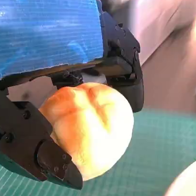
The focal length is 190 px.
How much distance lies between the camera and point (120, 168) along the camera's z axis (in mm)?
262

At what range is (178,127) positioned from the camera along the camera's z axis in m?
0.326

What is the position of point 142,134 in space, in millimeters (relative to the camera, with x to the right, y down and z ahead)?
(74, 61, 314)

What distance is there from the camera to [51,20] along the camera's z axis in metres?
0.066

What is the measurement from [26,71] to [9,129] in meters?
0.027

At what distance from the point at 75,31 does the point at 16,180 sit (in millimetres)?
246

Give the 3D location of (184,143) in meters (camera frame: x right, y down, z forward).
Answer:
(0.137, 0.072, 0.296)

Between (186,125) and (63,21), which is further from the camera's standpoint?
(186,125)

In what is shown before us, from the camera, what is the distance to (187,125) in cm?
32.9

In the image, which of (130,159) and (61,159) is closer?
(61,159)

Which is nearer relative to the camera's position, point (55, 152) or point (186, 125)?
point (55, 152)

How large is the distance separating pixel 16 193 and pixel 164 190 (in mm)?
187

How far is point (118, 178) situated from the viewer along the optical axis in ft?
0.824

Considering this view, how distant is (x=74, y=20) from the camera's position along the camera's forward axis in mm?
73

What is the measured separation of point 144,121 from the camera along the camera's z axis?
33.9cm

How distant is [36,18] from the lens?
0.062m

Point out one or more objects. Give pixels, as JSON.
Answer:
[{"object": "pale golden bread roll", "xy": [89, 129]}]

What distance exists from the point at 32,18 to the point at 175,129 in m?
0.314
